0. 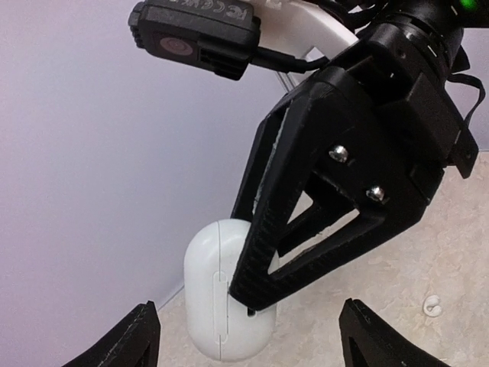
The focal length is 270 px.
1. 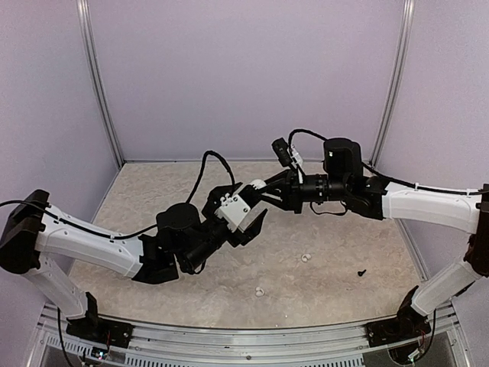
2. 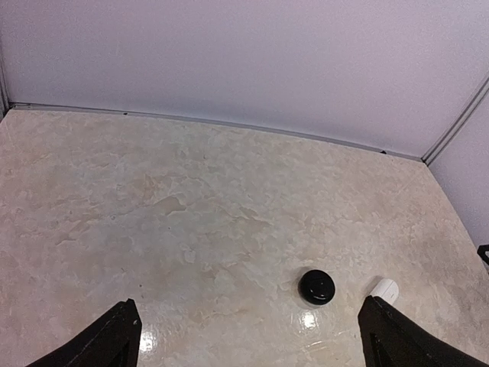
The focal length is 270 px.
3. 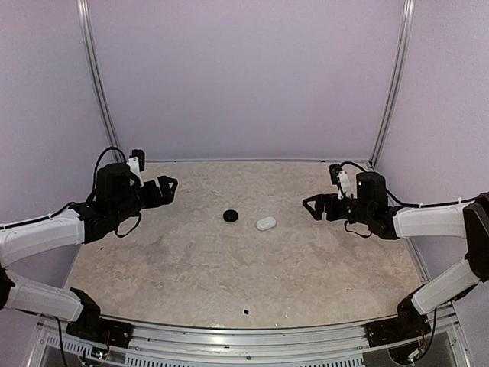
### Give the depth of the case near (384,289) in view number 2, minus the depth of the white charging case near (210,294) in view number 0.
9.6 in.

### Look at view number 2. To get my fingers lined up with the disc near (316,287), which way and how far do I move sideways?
Right by 3.5 in.

